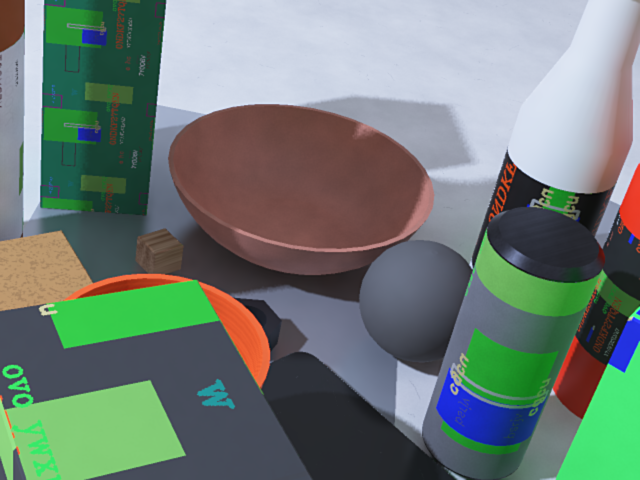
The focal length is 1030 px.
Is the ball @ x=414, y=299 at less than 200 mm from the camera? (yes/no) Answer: no
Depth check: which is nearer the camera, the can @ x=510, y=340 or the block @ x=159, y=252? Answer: The closer one is the can.
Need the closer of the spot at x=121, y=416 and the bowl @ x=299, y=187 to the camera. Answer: The spot at x=121, y=416.
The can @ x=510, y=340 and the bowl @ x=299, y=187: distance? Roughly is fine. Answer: approx 264 mm
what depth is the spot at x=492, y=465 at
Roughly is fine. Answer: Depth: 498 mm.
